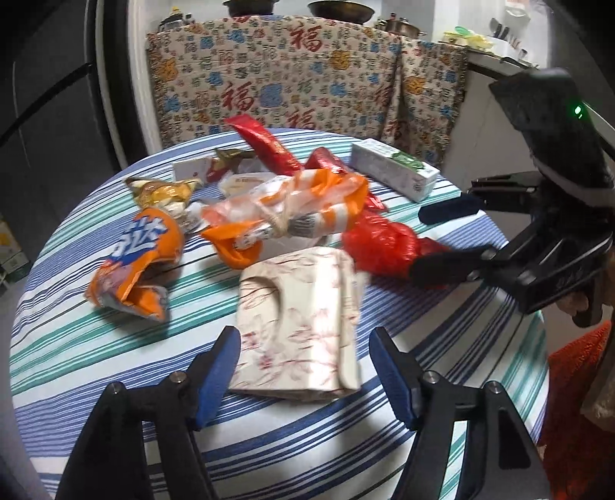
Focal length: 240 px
[request] From the camera, how far is point (341, 377)? No need to be exact.
[reply] about 10 centimeters
[request] which one is more distant point (342, 320) or point (481, 212)
[reply] point (481, 212)
[request] Depth difference? point (131, 138) vs. point (221, 139). No need to be exact.
[reply] about 17 centimeters
[request] Point (189, 395) is it farther from camera than point (153, 160)?
[reply] no
[request] Based on this photo, what's the distance between point (481, 212) and point (342, 320)? No need to be exact.
[reply] about 31 centimeters
